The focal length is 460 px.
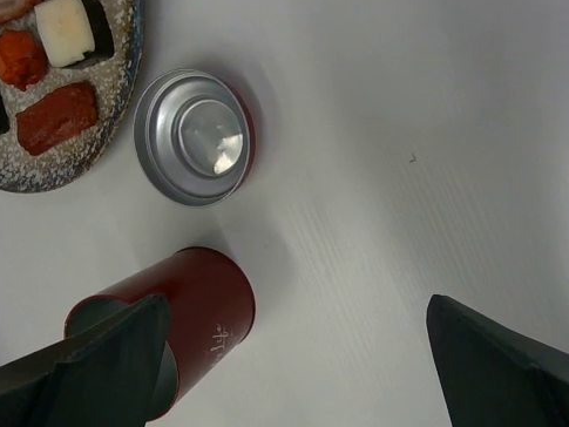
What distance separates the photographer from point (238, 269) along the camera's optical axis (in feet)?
1.108

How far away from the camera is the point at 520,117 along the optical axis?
0.819ft

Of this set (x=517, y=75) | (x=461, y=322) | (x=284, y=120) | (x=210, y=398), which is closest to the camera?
(x=461, y=322)

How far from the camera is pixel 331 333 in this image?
0.322m

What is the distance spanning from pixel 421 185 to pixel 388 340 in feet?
0.355

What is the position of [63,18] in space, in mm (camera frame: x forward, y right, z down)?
(314, -145, -128)

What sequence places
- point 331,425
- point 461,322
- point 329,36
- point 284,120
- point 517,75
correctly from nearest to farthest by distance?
point 461,322 → point 517,75 → point 329,36 → point 284,120 → point 331,425

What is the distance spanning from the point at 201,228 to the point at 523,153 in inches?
8.70

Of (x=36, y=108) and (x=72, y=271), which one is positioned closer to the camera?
(x=36, y=108)

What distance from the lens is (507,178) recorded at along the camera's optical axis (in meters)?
0.258

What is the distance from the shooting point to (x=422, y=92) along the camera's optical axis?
0.875 feet

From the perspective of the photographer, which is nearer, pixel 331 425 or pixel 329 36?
pixel 329 36

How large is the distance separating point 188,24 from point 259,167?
0.346 feet

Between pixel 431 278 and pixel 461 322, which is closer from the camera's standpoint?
pixel 461 322

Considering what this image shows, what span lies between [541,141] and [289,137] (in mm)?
149

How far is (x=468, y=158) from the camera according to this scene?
264mm

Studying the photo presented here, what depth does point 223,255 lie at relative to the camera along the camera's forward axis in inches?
13.49

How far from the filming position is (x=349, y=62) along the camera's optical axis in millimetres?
280

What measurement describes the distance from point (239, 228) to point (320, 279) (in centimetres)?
6.9

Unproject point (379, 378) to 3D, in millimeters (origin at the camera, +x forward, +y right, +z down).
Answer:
(315, 67, 116)

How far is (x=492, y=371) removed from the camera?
9.6 cm

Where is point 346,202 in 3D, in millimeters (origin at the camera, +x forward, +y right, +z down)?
(298, 40, -7)

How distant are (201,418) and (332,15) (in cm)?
32.9
